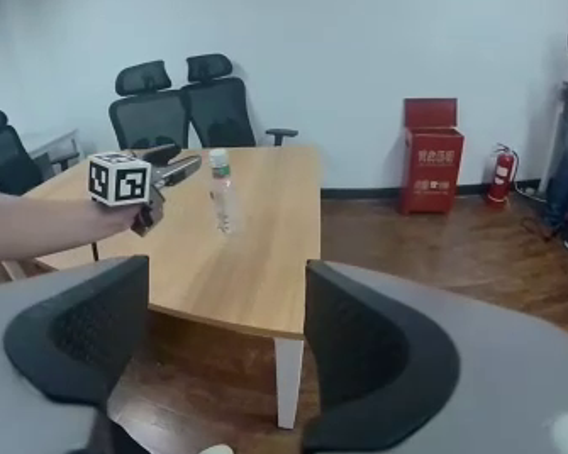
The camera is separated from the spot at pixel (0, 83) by 1.02 metres.
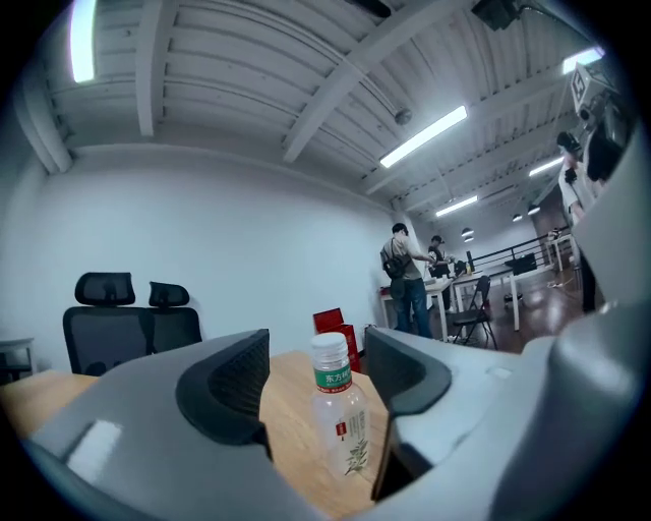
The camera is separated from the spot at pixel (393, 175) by 2.10 metres.
